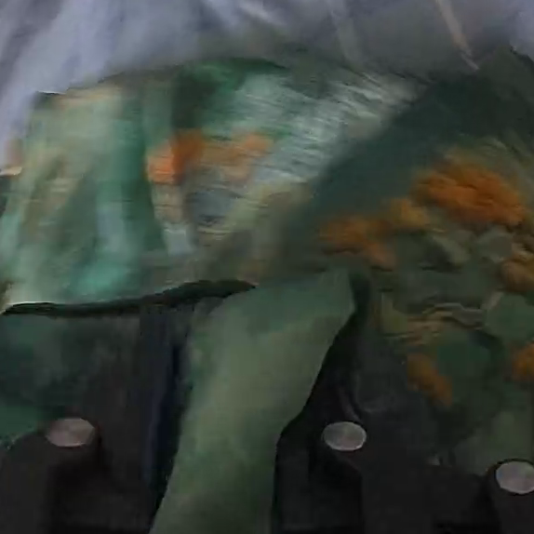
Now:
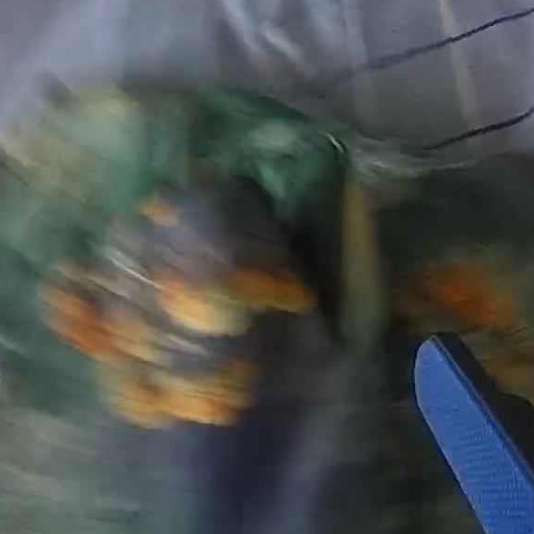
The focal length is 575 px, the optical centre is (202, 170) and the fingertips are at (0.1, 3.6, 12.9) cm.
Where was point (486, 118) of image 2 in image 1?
[471, 29]
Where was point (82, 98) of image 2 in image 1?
[64, 96]
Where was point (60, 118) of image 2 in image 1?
[45, 121]
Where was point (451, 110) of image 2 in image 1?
[434, 32]
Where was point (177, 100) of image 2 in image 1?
[158, 77]
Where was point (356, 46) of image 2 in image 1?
out of view
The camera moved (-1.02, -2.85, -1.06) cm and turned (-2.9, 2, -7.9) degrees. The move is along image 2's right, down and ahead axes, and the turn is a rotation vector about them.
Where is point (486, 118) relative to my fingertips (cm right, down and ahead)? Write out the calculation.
In image 1: (471, 29)
Lens distortion: significant, but it mostly cancels in the depth
Corrected for the turn = (471, 29) rotated by (2.9, -2, 7.9) degrees = (469, 37)
Shift in y = 37 − 118 = -81 px
Pixels from centre = 37 − 170 = -133 px
Depth = (focal length × move down − pixels from centre × move ahead) / shift = (575 × (-2.85) − (-133) × (-1.06)) / (-81) = (-1638.75 − 140.98) / (-81) = -1779.73 / (-81) = 22.0 cm
Right of the camera ≈ 11.9 cm
Down from the camera ≈ -2.2 cm
From the fingertips = (right, down, depth) − fingertips = (11.9, -2.2, 22.0) − (0.1, 3.6, 12.9) = (11.8, -5.8, 9.1) cm
Would closing now pinch that exact spot? no
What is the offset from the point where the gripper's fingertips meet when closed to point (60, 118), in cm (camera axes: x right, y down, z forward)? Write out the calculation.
In image 1: (45, 121)
Lens distortion: small
Corrected for the turn = (45, 121) rotated by (2.9, -2, 7.9) degrees = (33, 68)
Shift in y = 68 − 118 = -50 px
Pixels from centre = 68 − 170 = -102 px
Depth = (focal length × move down − pixels from centre × move ahead) / shift = (575 × (-2.85) − (-102) × (-1.06)) / (-50) = (-1638.75 − 108.12) / (-50) = -1746.87 / (-50) = 34.9 cm
Right of the camera ≈ -8.9 cm
Down from the camera ≈ -3.3 cm
From the fingertips = (right, down, depth) − fingertips = (-8.9, -3.3, 34.9) − (0.1, 3.6, 12.9) = (-9.0, -6.9, 22.0) cm
Would closing now pinch that exact spot? no
